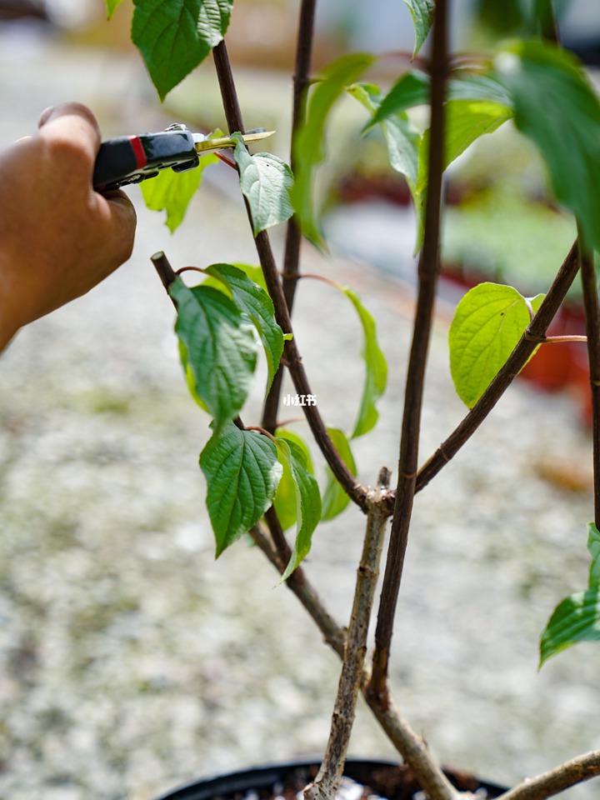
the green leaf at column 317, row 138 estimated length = 11.4 cm
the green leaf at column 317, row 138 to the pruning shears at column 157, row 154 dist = 22.6 cm
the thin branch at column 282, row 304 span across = 0.9 cm
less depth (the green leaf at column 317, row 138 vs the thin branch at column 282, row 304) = the green leaf
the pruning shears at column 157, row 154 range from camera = 97.1 cm
